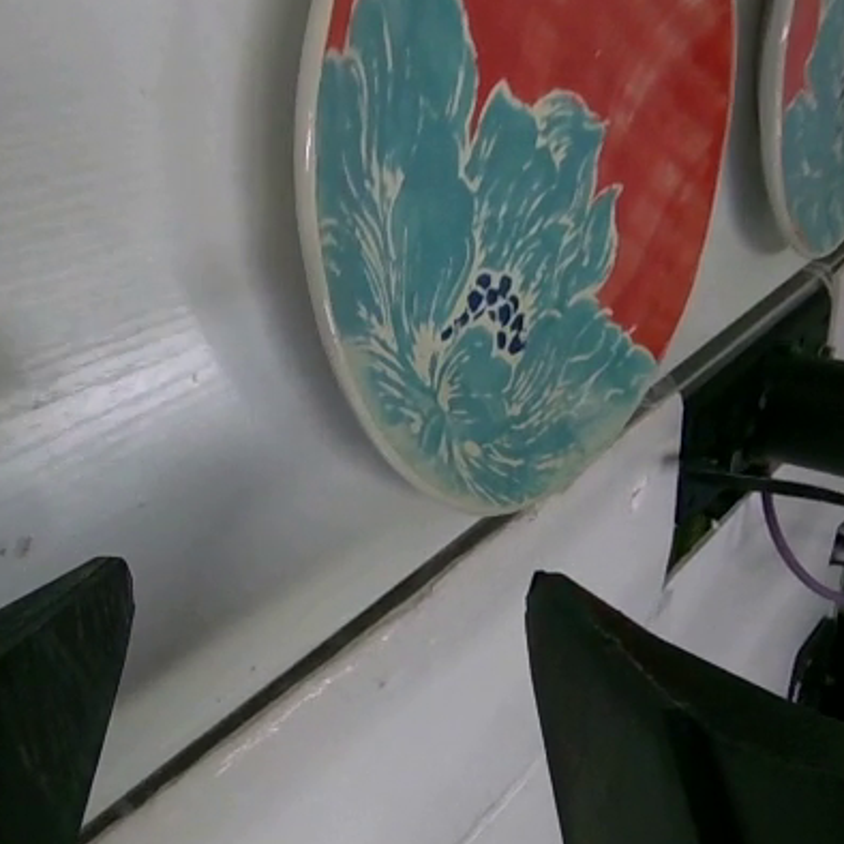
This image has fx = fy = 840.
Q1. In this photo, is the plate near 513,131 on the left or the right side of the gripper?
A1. Right.

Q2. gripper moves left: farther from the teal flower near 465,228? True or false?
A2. True.

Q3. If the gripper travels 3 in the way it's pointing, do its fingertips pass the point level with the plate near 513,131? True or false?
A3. False.

